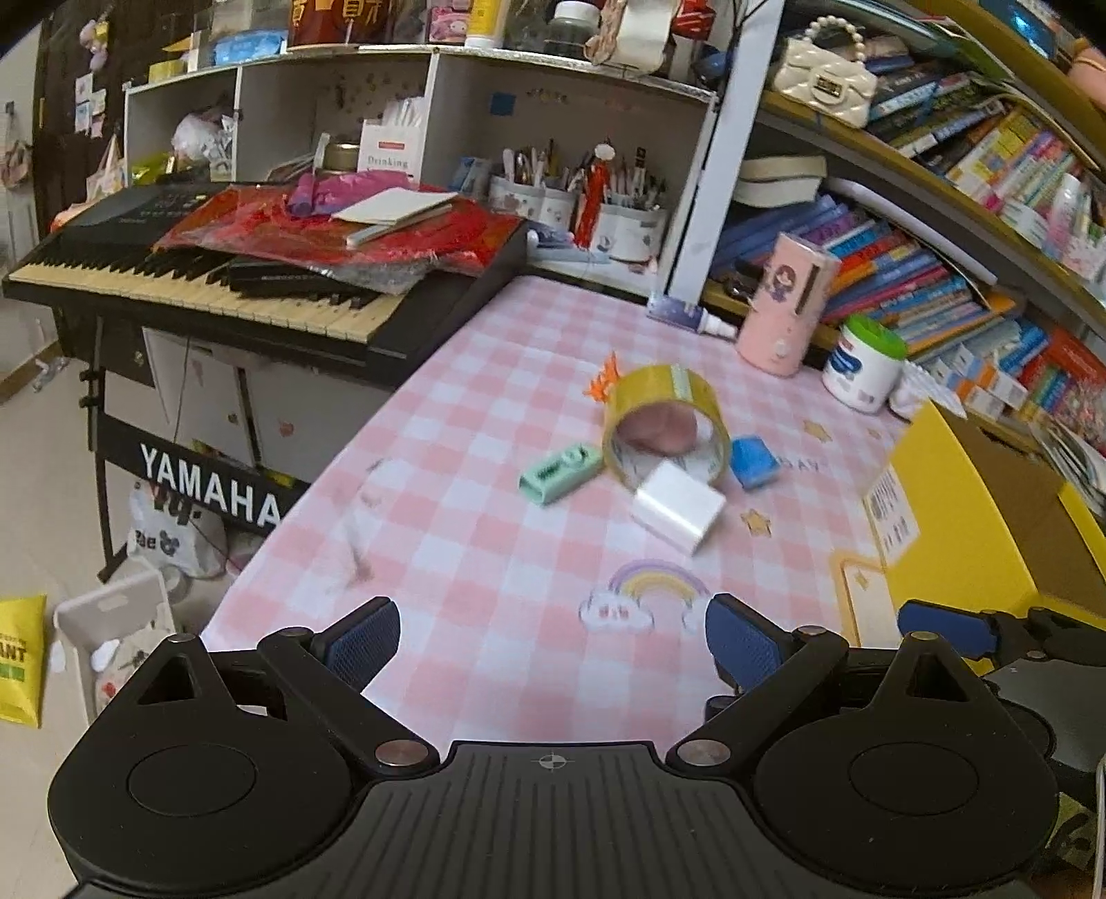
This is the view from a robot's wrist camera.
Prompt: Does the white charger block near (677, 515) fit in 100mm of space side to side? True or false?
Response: true

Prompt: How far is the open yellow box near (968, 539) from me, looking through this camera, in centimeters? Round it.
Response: 26

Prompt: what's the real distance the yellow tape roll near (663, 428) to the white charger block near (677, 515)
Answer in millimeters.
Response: 85

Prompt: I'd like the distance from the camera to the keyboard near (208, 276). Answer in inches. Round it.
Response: 19

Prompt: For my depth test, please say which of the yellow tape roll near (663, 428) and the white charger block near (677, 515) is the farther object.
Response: yellow tape roll

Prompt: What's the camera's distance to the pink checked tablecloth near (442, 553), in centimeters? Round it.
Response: 29

